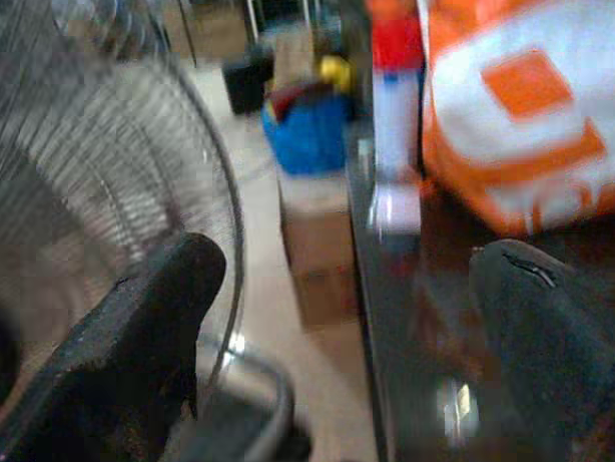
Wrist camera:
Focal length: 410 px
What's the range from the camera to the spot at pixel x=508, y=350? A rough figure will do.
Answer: 8 centimetres
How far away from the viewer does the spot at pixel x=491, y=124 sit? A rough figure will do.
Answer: 36 centimetres
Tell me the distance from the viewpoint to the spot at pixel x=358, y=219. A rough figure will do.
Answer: 50 centimetres
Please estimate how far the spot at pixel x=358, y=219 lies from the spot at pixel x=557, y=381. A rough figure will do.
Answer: 43 centimetres
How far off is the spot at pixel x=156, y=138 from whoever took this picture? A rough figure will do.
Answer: 30 centimetres
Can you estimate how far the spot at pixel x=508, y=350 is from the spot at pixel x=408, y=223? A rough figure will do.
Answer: 40 centimetres
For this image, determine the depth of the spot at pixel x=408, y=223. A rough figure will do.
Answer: 47 centimetres
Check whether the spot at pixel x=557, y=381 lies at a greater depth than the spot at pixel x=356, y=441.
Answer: no
